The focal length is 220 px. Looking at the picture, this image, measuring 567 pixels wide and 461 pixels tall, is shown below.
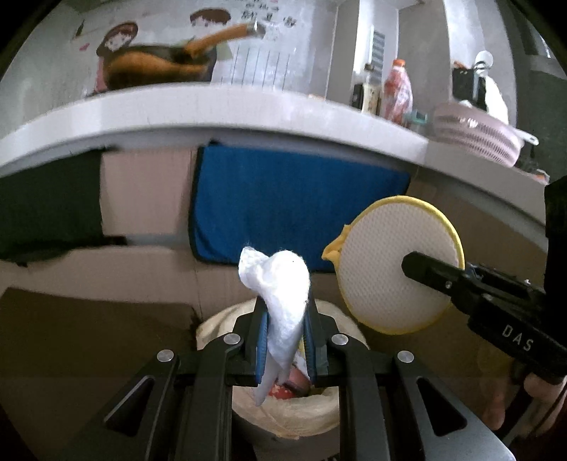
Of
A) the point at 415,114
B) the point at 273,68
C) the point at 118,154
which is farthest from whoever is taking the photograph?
the point at 273,68

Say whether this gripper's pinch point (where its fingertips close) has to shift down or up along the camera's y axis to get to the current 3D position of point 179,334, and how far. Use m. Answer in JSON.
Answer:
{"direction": "down", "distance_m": 0.116}

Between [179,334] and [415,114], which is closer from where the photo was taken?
[179,334]

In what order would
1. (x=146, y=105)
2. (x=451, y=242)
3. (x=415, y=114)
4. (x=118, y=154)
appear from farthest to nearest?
(x=415, y=114)
(x=118, y=154)
(x=146, y=105)
(x=451, y=242)

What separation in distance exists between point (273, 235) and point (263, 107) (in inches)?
7.36

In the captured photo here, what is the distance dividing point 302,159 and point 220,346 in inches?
10.81

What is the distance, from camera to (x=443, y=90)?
0.412 meters

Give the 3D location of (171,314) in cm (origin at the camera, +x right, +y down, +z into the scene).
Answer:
(-19.5, 12.9, 32.7)

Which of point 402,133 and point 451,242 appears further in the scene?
point 402,133

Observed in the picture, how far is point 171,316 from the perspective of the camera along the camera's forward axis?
321mm

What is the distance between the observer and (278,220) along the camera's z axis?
326 millimetres

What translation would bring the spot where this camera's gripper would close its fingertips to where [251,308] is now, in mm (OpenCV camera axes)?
(-52, 77, 208)

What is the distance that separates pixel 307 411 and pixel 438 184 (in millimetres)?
446

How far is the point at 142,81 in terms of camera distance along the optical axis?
0.299m

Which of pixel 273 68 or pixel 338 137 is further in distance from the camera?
pixel 273 68

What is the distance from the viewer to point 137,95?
0.174 meters

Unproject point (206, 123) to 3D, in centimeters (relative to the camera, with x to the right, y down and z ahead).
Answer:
(-9.2, -13.7, 22.0)

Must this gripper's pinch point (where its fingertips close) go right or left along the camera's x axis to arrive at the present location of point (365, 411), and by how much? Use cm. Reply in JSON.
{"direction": "right", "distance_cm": 2.1}

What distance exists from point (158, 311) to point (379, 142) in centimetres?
46.2

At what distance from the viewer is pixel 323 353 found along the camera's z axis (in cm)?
7.4

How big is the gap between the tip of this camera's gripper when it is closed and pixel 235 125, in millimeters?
208

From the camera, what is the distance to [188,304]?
14.07 inches

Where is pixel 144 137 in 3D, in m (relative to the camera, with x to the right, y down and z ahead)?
(-0.188, -0.138, 0.226)

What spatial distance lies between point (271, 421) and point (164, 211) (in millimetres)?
304

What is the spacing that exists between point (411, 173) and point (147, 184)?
0.460m

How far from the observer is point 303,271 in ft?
0.368

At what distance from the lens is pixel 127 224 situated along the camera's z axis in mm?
265
